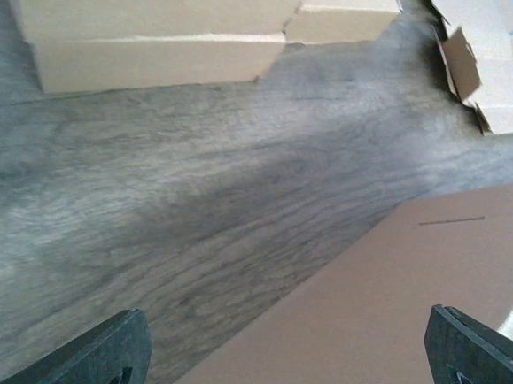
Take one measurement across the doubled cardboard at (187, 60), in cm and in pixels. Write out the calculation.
Physical size ≈ 18.0 cm
Endpoints: (37, 66), (275, 58)
Apparent size = √((275 − 37)² + (66 − 58)²) = 238 px
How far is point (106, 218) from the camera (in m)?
0.247
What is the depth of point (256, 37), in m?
0.276
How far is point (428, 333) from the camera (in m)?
0.095
